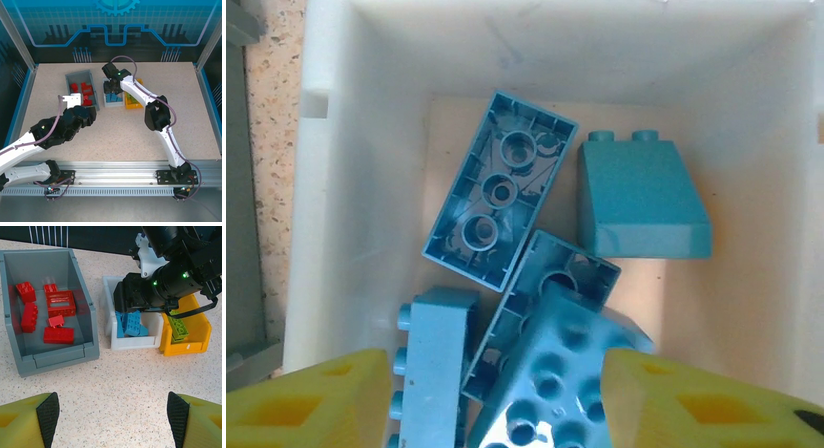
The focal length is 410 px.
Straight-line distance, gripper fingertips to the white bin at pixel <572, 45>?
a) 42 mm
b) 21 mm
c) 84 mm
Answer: c
